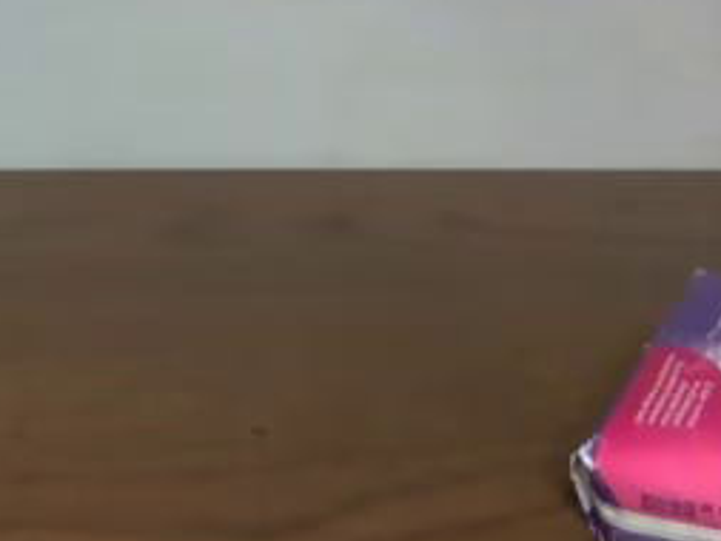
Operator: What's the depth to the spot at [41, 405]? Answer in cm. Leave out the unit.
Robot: 37.8
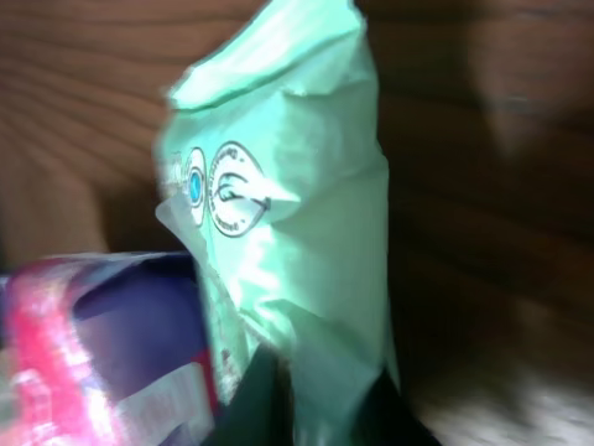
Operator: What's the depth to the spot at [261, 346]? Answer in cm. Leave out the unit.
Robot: 7.9
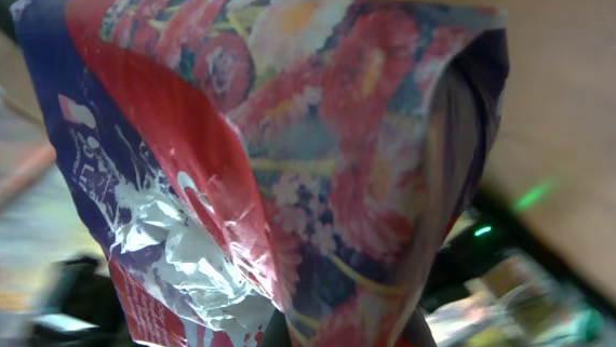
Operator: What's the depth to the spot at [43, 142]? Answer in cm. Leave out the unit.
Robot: 80.9
